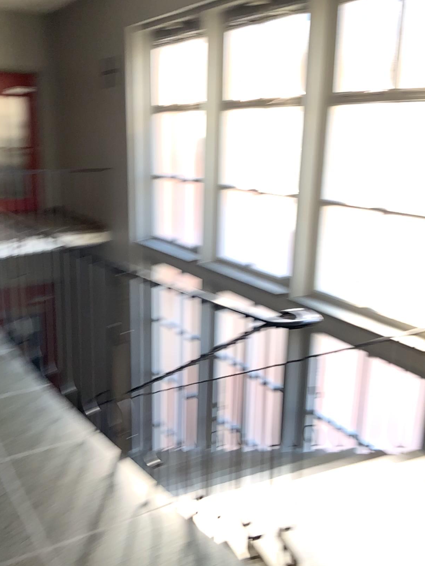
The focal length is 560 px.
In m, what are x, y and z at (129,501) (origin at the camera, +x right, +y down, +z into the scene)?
(-0.34, 0.90, 2.29)

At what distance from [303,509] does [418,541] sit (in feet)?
1.49

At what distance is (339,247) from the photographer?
4.76m

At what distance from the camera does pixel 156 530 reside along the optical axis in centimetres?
213

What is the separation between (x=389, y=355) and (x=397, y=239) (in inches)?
36.1

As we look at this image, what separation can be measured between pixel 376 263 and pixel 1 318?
9.40 ft

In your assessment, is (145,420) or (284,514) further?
(145,420)

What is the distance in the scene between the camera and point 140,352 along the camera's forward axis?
7.76 feet

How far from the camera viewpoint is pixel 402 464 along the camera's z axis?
2973 mm

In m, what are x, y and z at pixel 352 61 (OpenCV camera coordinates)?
(1.16, -1.83, 4.64)

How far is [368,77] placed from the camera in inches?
178

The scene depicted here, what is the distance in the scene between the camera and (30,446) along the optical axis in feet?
8.77

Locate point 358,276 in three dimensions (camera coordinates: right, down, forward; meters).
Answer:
(1.21, -0.06, 4.67)

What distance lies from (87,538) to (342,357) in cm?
318

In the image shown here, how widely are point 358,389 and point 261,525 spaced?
2.78m

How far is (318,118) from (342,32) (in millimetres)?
726

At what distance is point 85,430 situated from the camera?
2826mm

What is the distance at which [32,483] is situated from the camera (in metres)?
2.40

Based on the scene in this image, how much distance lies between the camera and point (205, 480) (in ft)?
9.35
